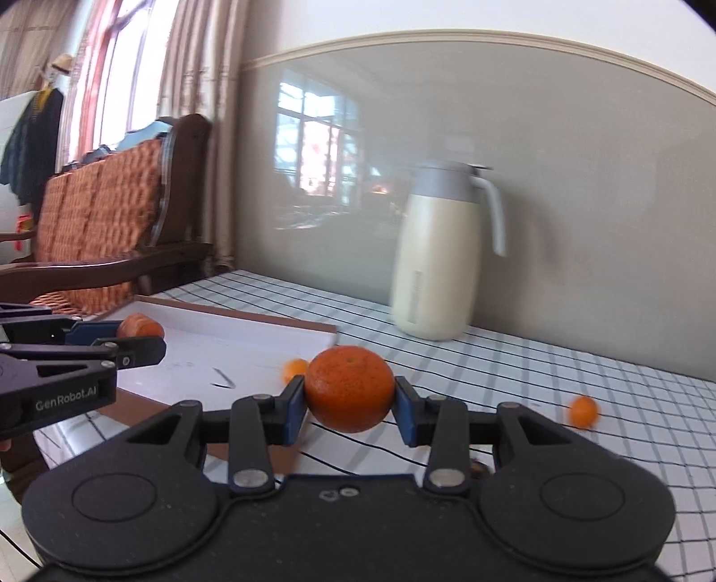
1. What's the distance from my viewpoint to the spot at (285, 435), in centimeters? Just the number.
9.3
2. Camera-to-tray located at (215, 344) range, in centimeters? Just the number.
43.8
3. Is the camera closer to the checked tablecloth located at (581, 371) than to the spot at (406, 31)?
Yes
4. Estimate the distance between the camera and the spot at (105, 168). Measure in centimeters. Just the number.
86.1
